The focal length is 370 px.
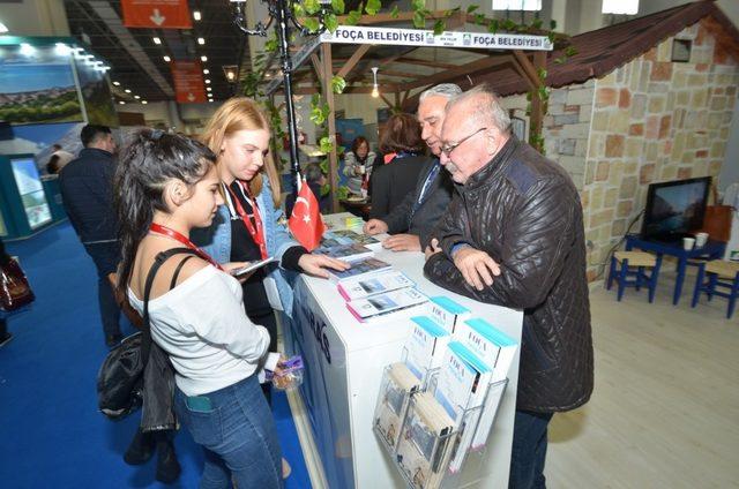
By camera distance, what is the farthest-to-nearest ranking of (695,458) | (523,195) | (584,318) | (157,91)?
(157,91) → (695,458) → (584,318) → (523,195)

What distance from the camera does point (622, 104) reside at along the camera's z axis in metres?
4.10

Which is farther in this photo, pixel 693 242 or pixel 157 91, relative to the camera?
pixel 157 91

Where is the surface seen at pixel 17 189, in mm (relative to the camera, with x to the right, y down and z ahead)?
(-7301, -1139, 7777)

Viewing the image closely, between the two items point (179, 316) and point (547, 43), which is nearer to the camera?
point (179, 316)

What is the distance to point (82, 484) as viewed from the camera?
2.16 metres

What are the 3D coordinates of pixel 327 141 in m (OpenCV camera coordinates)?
(-0.35, -0.86, 3.11)

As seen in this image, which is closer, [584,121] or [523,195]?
[523,195]

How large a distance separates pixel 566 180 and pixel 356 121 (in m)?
9.40

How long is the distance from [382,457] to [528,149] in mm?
1098

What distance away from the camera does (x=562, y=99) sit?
4258mm

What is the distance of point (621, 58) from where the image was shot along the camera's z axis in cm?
386

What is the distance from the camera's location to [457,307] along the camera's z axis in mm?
972

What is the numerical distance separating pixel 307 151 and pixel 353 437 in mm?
6059

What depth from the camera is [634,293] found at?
14.2ft

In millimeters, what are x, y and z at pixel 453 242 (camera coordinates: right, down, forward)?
(293, -6, 1310)

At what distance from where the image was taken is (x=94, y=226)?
3.10m

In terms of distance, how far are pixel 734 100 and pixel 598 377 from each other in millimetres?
4768

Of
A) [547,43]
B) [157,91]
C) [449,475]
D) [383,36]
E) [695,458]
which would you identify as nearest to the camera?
[449,475]

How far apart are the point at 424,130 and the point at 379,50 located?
12.4ft

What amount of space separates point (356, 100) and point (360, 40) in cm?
1021

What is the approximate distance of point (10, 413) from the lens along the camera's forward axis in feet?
9.14

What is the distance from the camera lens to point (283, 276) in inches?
72.8
